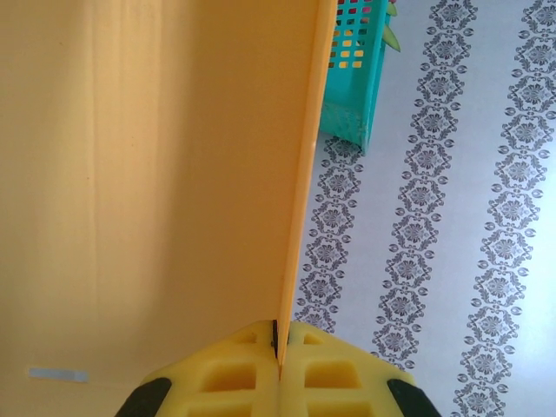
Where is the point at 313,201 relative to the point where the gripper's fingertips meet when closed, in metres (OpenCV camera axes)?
(0.059, -0.053, 0.489)

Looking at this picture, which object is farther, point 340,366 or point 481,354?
point 481,354

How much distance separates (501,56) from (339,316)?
48.4 centimetres

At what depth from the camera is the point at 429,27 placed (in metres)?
0.549

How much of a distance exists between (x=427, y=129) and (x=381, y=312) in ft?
0.995

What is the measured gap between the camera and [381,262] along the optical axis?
0.555 meters

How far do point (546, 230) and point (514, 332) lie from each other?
0.524ft

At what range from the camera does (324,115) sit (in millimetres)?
432

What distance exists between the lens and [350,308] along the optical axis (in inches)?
22.16

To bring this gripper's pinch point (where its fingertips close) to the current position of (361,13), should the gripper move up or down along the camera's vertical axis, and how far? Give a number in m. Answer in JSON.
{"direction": "up", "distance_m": 0.226}

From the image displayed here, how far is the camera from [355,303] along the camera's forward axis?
1.842 ft

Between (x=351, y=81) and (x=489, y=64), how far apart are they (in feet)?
1.123

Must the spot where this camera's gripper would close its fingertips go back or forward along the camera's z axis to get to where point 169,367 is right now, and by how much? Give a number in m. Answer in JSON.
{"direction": "back", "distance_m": 0.026}

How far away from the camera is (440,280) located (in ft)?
1.754

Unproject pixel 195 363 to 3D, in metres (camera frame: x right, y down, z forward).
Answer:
(-0.017, 0.030, 0.068)

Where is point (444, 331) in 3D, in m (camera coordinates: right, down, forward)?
(0.260, 0.187, 0.531)

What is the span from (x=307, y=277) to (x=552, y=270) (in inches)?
14.42

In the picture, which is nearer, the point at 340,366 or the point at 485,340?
the point at 340,366

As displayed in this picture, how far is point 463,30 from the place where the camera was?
53.8 cm

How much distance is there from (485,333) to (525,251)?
13.8 cm

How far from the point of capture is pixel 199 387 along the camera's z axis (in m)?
0.063

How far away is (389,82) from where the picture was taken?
560 millimetres

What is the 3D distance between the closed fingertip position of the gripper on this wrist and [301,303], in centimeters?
50.3

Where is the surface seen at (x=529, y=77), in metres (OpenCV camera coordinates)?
(0.384, -0.205, 0.516)
